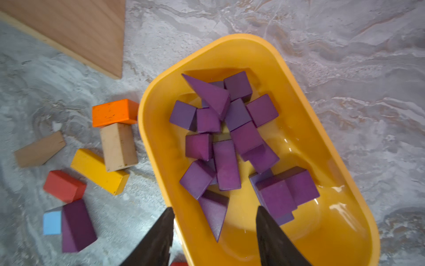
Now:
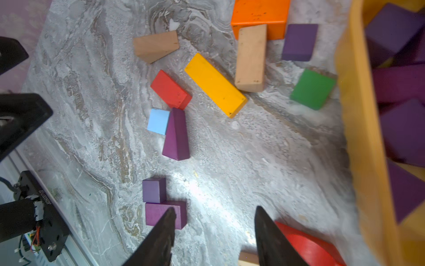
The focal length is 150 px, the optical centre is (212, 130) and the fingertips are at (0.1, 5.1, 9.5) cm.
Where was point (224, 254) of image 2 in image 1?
out of view
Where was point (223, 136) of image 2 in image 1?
[119, 209]
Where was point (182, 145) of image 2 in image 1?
[83, 233]
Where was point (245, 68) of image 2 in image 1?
[110, 158]
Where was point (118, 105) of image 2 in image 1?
[17, 214]
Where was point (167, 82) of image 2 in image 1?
[58, 181]
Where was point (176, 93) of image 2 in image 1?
[68, 188]
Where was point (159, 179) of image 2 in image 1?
out of view
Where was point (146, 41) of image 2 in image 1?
[30, 150]
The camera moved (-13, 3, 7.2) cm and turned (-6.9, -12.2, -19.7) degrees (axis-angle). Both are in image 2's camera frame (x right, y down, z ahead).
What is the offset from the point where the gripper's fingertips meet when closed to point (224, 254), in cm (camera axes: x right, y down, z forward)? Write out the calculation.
In image 1: out of view, so can't triangulate
Depth by eye ≈ 18.5 cm
Right of the camera ≈ 1.5 cm
Down from the camera ≈ 14.3 cm
Offset = (right, down, depth) - fingertips = (1.5, 14.3, 18.5) - (0.1, 5.1, 9.5) = (1.4, 9.2, 9.0) cm
Between the fingers? no
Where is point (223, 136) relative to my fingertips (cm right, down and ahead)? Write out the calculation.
In image 1: (119, 209)
Lens distortion: small
Corrected for the turn = (119, 209) rotated by (6.9, 12.2, 19.7) degrees = (146, 155)
Parallax in x = 146 - 223 = -77 px
Pixels from centre = 146 - 212 = -66 px
Depth = (focal length · move right - pixels from centre · move ahead) / parallax = (150 · (-13) - (-66) · 7.2) / (-77) = (-1950 - (-475.2)) / (-77) = -1474.8 / (-77) = 19.2 cm
Right of the camera = (x - centre x) · depth / focal length = (223 - 212) · 19.2 / 150 = 1.4 cm
Down from the camera = (y - centre y) · depth / focal length = (136 - 130) · 19.2 / 150 = 0.8 cm
Offset = (right, down, depth) - fingertips = (1.4, 0.8, 19.2) - (0.1, 5.1, 9.5) = (1.3, -4.3, 9.7) cm
Between the fingers? no
